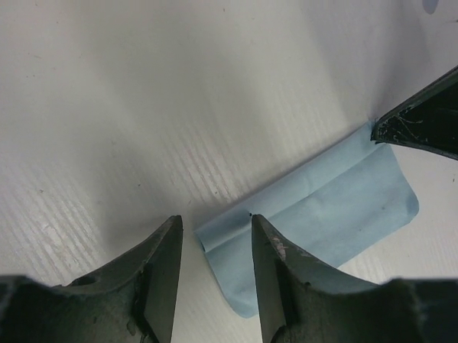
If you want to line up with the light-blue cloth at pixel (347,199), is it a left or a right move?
Easy: right.
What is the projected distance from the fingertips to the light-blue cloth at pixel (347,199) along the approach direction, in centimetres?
2.8 centimetres more.
